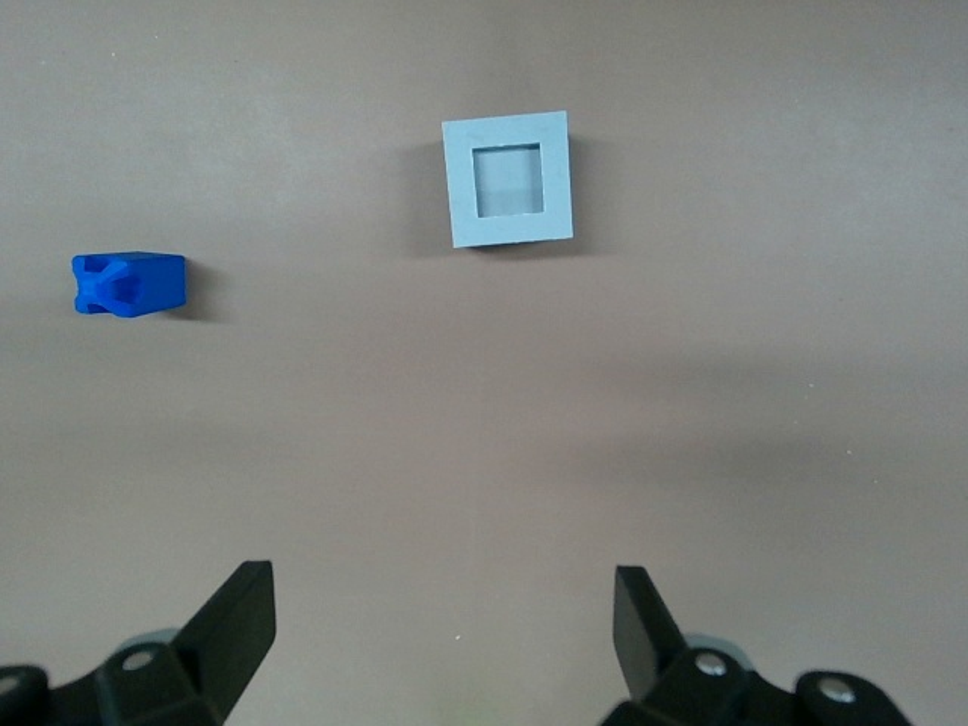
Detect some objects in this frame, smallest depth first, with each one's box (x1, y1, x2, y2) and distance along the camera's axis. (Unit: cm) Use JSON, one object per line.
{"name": "blue plastic block", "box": [443, 110, 573, 248], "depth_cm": 43.8}
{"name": "blue plastic block", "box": [73, 251, 186, 318], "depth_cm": 46.4}

